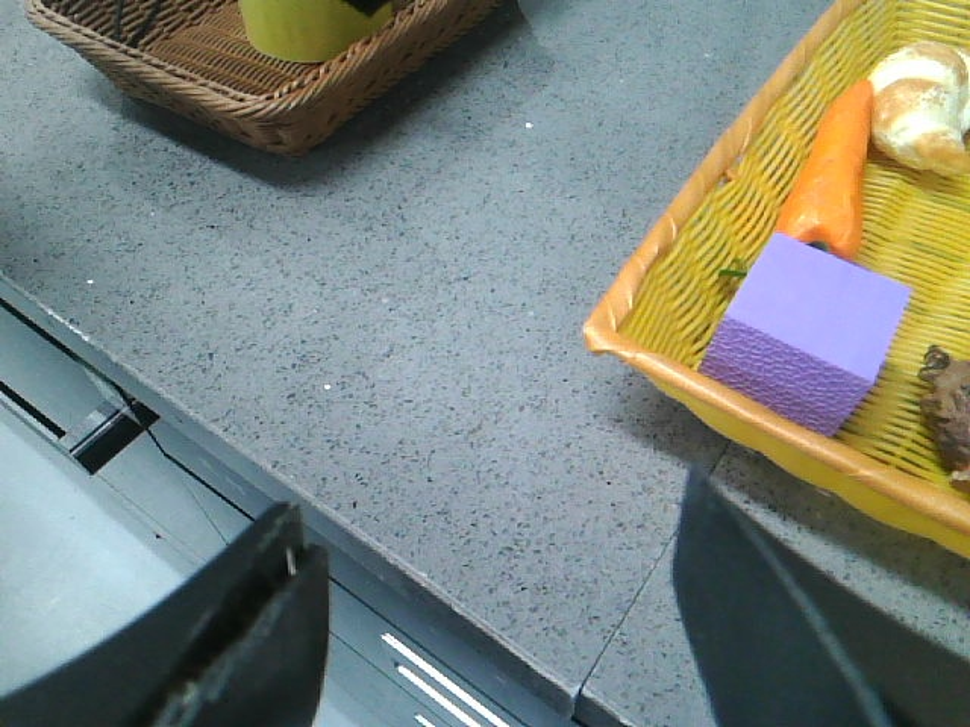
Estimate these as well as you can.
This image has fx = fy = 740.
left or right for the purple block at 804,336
right
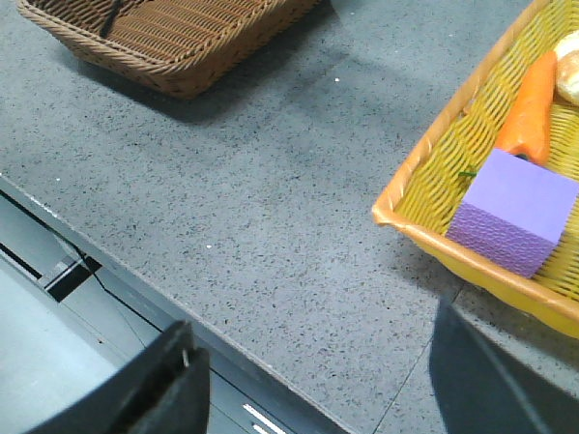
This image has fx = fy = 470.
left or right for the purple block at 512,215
right
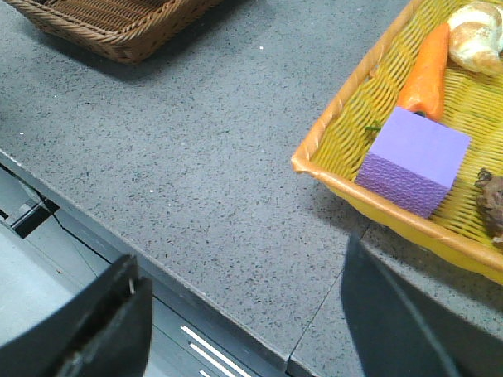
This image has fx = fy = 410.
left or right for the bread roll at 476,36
right
